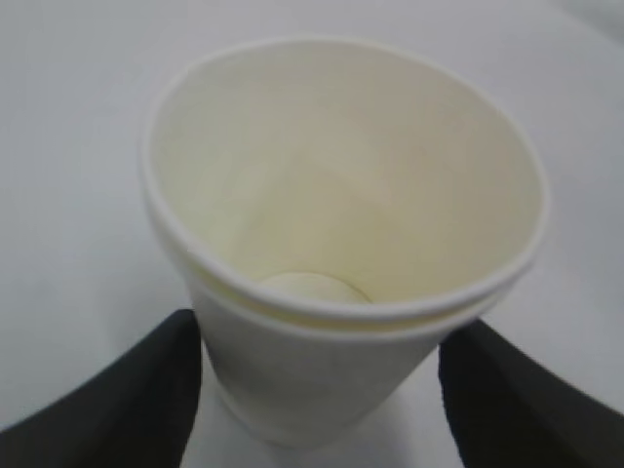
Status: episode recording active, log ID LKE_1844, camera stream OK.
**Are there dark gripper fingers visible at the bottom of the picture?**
Yes, two of them.

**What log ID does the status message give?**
LKE_1844

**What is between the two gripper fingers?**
The lower part of a cream-white cup appears between the two fingers.

**From the fingertips, how far forward (along the gripper axis) is the cup @ x=340, y=194 in cm? Roughly is fine.**
Approximately 3 cm

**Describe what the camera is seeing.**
A cream-white, empty-looking cup with a wide rim fills much of the view, seen from above at an angle. Two dark, blurry gripper fingers reach in from the bottom corners on either side of it. The background is a plain, pale grey surface.

